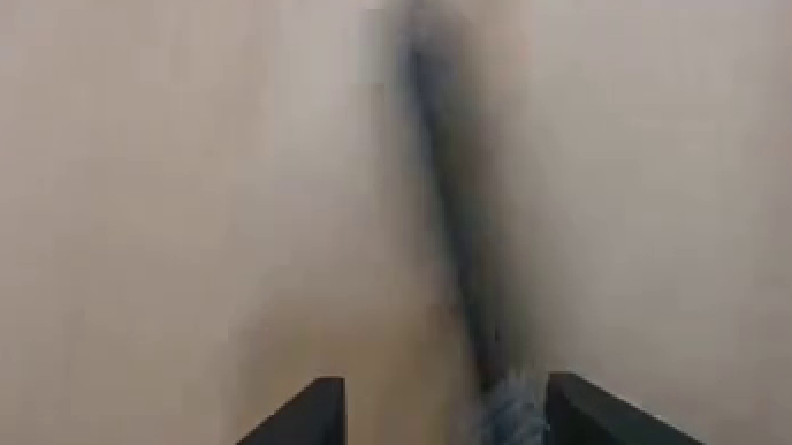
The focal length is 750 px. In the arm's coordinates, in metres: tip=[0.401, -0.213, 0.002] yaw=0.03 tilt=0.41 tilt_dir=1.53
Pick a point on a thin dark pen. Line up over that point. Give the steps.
Thin dark pen: pixel (468, 273)
Spot straight below the gripper: (451, 406)
Gap right in the image ≈ 0.003 m
Gap up in the image ≈ 0.022 m
Image right, in the arm's axes = (cos(yaw), sin(yaw)) = (cos(0.03), sin(0.03)) = (1.000, 0.030)
Image up, in the arm's axes = (-sin(yaw), cos(yaw)) = (-0.030, 1.000)
Move = gap right · image right + gap up · image up = 0.003 · (1.000, 0.030) + 0.022 · (-0.030, 1.000) = (0.002, 0.022) m
Goal = tip + move = (0.401, -0.213) + (0.002, 0.022) = (0.403, -0.191) m
Length of the move = √(0.002² + 0.022²) = 0.022 m
Already lined up (within 0.02 m)? 0.022 ≥ 0.02, so no
